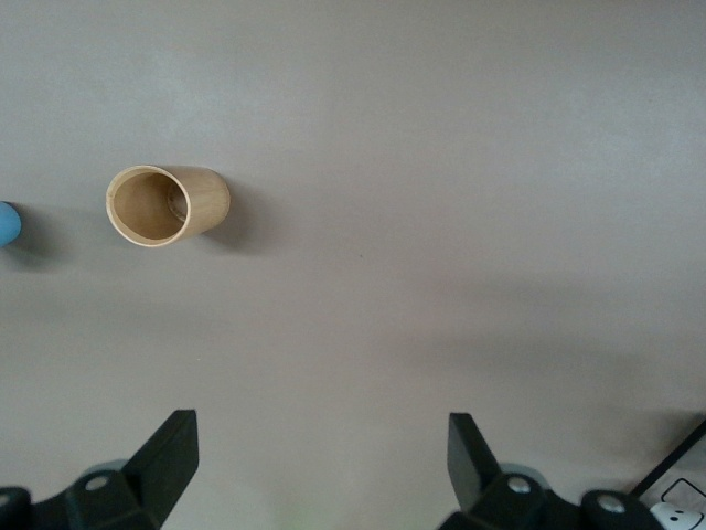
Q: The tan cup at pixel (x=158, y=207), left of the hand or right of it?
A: My answer: left.
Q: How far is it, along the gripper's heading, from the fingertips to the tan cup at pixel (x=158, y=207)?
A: Approximately 344 mm.
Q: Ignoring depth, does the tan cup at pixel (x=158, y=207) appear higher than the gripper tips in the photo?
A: Yes.
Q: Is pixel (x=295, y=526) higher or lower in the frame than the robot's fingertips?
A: In the frame, pixel (x=295, y=526) appears lower than the robot's fingertips.
